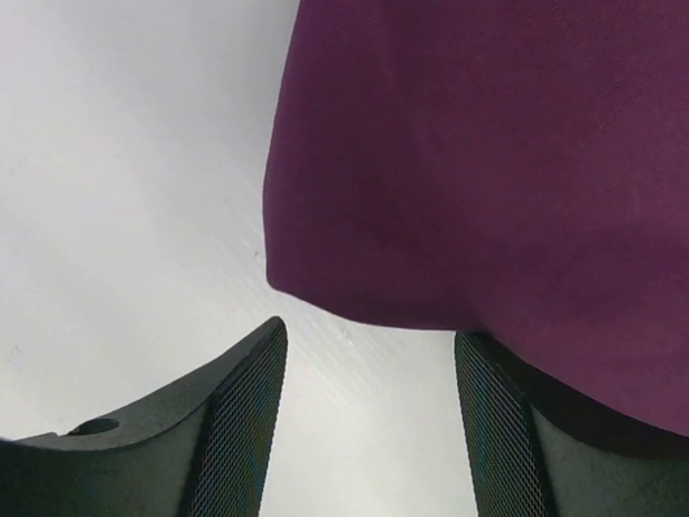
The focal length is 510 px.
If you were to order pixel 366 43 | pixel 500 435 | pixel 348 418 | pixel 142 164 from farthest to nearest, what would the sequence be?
pixel 348 418
pixel 142 164
pixel 366 43
pixel 500 435

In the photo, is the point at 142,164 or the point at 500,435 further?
the point at 142,164

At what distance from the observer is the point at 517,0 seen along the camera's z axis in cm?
12.8

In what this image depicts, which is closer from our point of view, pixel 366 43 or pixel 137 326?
pixel 366 43

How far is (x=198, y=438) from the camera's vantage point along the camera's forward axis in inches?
3.11

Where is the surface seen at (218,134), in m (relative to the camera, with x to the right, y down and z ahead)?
(-0.052, -0.051, 0.213)

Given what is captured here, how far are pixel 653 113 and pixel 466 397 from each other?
94mm

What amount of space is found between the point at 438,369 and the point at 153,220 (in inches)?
5.83

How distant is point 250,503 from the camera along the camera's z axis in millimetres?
112

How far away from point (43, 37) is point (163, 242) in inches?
3.72

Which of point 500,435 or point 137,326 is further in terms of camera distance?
point 137,326

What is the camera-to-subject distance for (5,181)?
0.789 feet

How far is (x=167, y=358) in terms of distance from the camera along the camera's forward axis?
264 millimetres

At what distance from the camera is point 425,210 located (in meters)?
0.15

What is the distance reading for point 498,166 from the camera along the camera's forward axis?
14.4cm

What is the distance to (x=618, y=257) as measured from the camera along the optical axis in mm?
151

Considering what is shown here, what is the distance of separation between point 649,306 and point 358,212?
0.320 feet

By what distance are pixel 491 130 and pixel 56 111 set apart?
0.18 metres

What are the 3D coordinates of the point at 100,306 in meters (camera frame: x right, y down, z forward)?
(-0.121, 0.024, 0.259)

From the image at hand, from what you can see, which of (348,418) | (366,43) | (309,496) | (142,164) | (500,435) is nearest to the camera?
(500,435)

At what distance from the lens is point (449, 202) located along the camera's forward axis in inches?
5.81

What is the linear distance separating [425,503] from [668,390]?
0.506 ft

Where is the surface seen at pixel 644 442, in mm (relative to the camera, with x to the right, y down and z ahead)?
(39, 24, 64)
